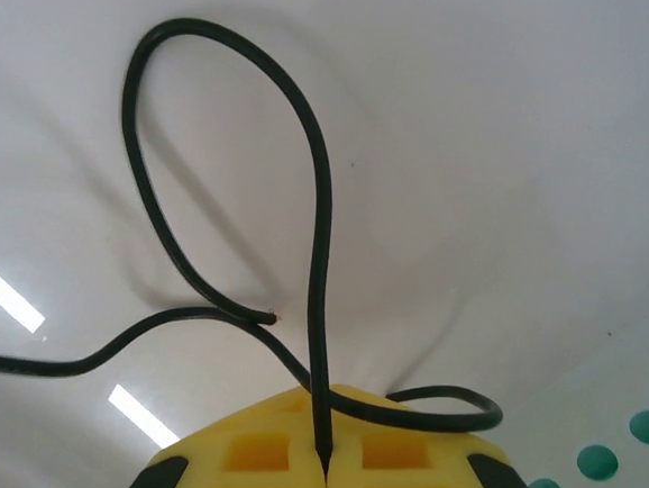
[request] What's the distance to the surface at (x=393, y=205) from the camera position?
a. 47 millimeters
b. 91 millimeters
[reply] b
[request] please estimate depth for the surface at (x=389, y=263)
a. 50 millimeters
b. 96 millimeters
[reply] b
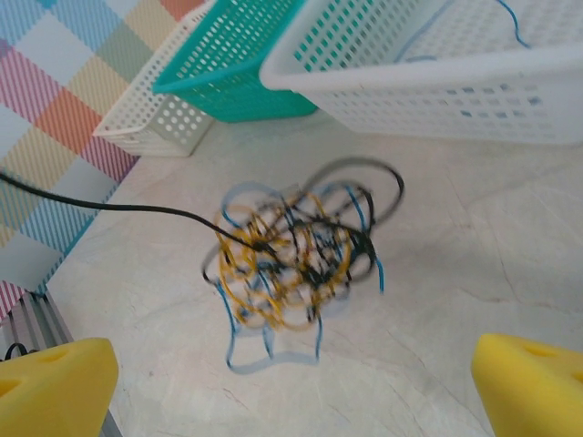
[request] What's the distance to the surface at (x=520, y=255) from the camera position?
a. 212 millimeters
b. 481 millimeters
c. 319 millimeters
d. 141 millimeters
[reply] a
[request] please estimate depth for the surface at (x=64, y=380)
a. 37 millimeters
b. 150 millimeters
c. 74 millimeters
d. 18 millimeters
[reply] c
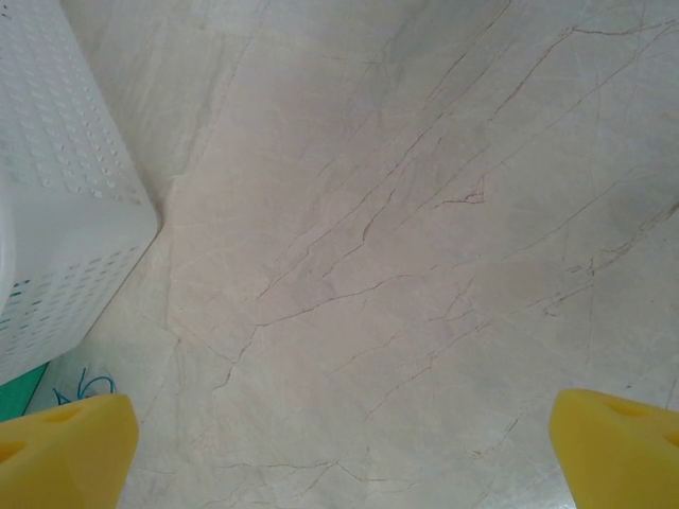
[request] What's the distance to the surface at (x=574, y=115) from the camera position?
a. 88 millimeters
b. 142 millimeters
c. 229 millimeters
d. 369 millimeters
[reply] b
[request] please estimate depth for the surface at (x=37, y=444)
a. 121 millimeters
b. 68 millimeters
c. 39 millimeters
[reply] b
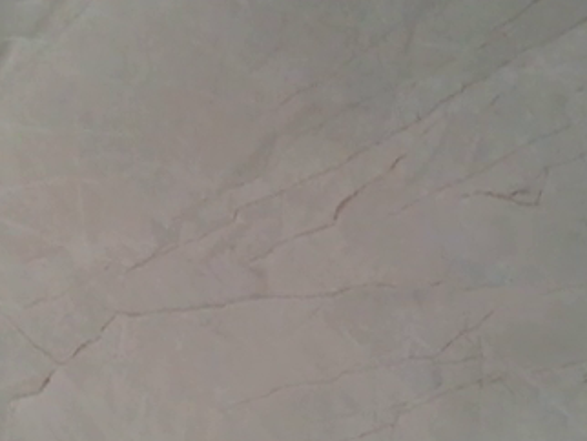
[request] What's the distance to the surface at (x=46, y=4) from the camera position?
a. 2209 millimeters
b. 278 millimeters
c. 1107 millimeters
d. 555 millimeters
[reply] b
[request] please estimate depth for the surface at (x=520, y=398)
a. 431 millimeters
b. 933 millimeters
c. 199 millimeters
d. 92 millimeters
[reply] c
